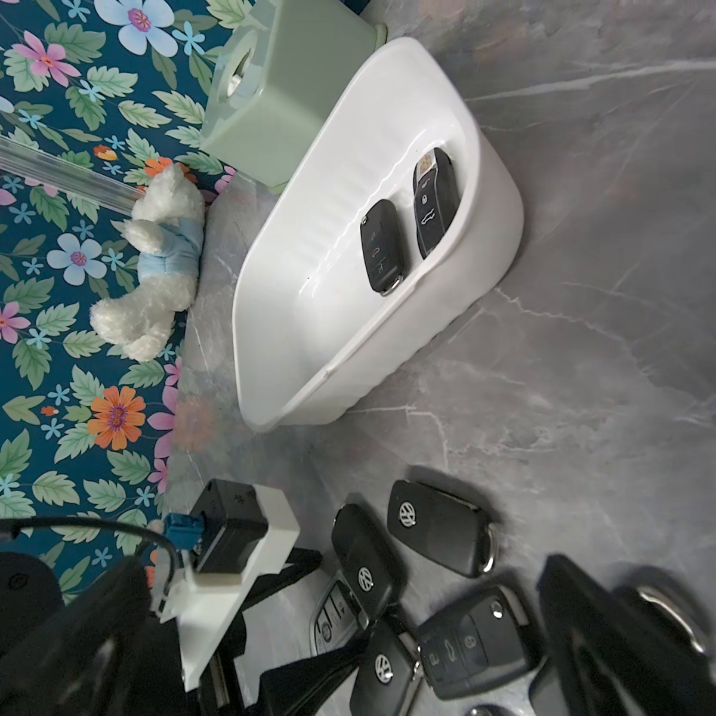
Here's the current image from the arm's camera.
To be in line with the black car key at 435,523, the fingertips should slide 5 cm right.
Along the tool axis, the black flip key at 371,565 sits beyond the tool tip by 10 cm.
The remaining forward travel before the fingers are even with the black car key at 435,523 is 9 cm.
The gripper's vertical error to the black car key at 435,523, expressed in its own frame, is 9 cm down.
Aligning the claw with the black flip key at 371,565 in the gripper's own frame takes 2 cm right and 13 cm down.
